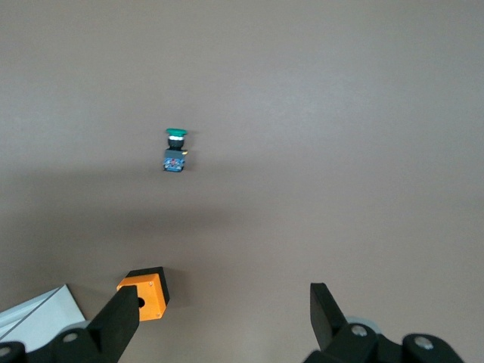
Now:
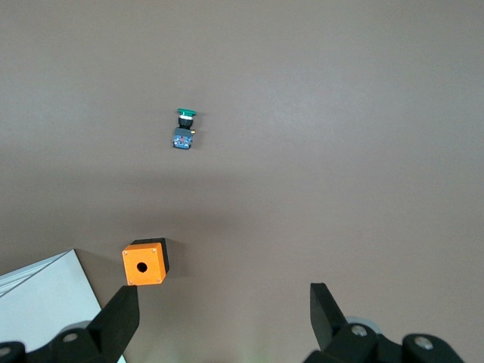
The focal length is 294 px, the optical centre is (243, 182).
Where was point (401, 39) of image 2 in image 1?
[405, 37]
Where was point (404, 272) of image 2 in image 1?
[422, 287]
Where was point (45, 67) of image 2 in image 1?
[20, 93]
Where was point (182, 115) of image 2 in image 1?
[172, 136]
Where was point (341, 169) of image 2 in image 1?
[348, 182]
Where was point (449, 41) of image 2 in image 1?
[459, 36]
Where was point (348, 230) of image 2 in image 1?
[359, 246]
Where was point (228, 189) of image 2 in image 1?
[227, 211]
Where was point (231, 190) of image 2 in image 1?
[230, 212]
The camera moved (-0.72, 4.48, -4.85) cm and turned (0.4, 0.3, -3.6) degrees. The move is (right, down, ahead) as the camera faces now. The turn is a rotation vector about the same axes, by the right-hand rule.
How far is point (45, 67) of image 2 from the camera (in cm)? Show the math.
Same point in image 1: (20, 93)
Lens distortion: small
Without the rotation = (20, 93) rotated by (-0.4, -0.3, 3.6) degrees = (24, 81)
Disparity in x = 24 - 45 = -21 px
Pixels from centre = 24 - 243 = -219 px
Depth = (focal length · move right - pixels from centre · move ahead) / disparity = (294 · (-0.72) - (-219) · (-4.85)) / (-21) = (-211.68 - 1062.15) / (-21) = -1273.83 / (-21) = 60.7 cm
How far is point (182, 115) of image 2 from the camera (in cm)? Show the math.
Same point in image 1: (172, 136)
Lens distortion: small
Without the rotation = (172, 136) rotated by (-0.4, -0.3, 3.6) degrees = (173, 134)
Disparity in y = 134 - 115 = 19 px
Pixels from centre = 134 - 182 = -48 px
Depth = (focal length · move down - pixels from centre · move ahead) / disparity = (294 · 4.48 - (-48) · (-4.85)) / 19 = (1317.12 - 232.8) / 19 = 1084.32 / 19 = 57.1 cm
